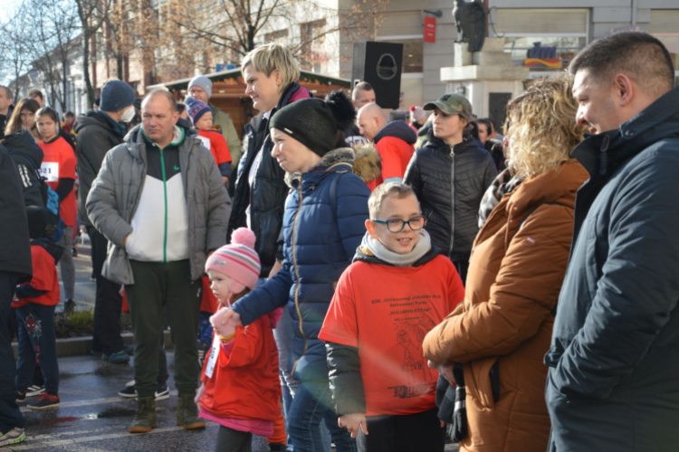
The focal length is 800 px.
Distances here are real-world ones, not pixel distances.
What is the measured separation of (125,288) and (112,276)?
210 millimetres

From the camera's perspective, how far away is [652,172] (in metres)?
2.13

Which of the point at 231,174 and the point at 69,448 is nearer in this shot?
the point at 69,448

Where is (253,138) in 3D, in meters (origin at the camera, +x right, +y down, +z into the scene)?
(-0.52, -0.54, 4.89)

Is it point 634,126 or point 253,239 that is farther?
point 253,239

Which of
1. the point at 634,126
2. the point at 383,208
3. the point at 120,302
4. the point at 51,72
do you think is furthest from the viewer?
the point at 51,72

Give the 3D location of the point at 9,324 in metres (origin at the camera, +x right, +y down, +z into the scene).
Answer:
(-2.27, 0.68, 5.50)

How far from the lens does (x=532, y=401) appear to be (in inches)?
110

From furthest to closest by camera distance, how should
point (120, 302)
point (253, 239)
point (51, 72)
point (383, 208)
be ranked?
1. point (51, 72)
2. point (120, 302)
3. point (253, 239)
4. point (383, 208)

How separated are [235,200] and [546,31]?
24799 mm

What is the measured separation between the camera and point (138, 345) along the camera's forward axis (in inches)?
222

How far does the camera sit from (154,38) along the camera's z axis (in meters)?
24.0

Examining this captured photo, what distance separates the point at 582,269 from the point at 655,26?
94.6 ft

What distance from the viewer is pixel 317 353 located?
3.71 metres

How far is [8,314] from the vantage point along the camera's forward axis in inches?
202

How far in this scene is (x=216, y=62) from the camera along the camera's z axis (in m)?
27.1

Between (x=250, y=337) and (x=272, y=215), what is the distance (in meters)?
0.75

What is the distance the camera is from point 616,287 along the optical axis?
6.95ft

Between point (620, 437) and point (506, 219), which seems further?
point (506, 219)

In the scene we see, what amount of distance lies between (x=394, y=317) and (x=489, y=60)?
12726 millimetres

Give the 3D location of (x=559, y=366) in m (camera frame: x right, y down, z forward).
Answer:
(0.64, 0.41, 2.33)

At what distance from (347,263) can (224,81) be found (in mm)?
14919

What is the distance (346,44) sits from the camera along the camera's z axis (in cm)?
2702
